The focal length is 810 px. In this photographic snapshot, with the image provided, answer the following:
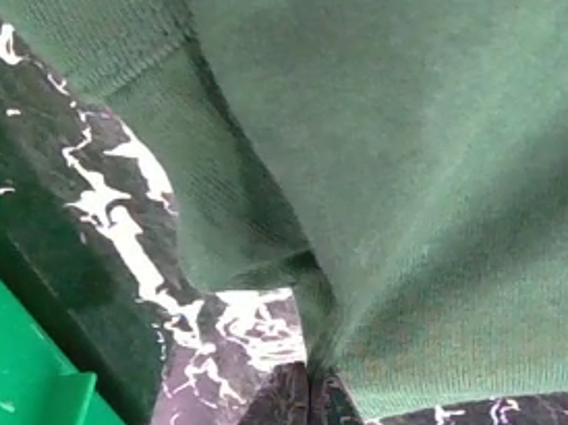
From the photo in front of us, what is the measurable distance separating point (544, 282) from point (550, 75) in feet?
0.137

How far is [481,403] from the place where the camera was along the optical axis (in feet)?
0.691

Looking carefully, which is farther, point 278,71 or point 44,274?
point 44,274

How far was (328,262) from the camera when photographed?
5.77 inches

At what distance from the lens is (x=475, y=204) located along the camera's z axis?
14.3 centimetres

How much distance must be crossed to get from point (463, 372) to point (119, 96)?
0.085m

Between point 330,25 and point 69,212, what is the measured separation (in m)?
0.079

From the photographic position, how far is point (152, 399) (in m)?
0.221

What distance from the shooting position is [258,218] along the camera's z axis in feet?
0.488

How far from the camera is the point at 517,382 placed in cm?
16.2

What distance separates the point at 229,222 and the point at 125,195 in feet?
0.110

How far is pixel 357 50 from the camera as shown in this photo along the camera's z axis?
0.127 m

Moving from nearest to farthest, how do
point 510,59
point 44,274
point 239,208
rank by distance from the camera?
point 510,59 < point 239,208 < point 44,274

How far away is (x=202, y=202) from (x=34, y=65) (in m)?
0.040

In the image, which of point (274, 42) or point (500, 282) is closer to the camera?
point (274, 42)

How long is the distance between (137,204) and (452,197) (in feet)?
0.225

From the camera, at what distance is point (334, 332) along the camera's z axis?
0.512 ft

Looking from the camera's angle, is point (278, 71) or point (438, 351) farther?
point (438, 351)

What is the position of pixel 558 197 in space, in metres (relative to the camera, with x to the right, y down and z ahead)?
(0.050, -0.003, 0.145)

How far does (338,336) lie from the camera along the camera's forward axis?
0.513 ft

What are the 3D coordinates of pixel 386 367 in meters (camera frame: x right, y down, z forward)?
(0.021, 0.031, 0.159)

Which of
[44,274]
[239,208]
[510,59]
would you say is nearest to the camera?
[510,59]

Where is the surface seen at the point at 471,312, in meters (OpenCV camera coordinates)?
(0.036, 0.019, 0.153)
